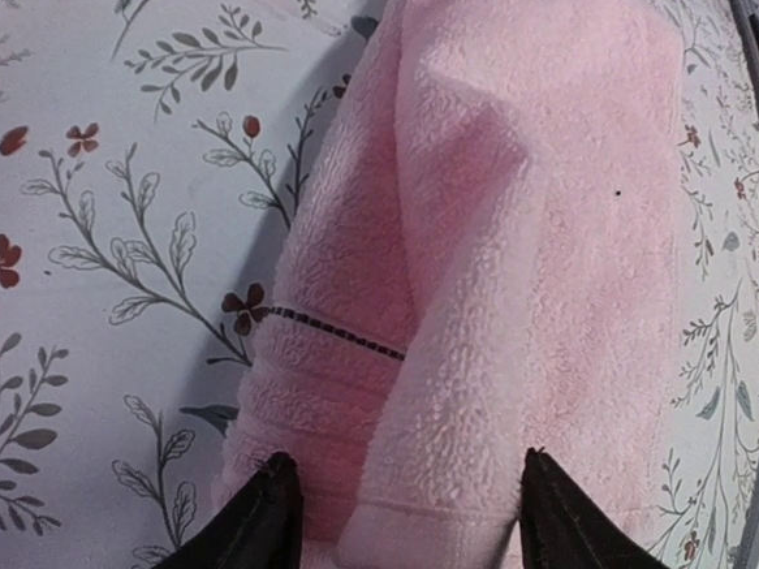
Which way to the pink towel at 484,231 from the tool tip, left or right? right
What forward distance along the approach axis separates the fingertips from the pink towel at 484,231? about 2.2 centimeters
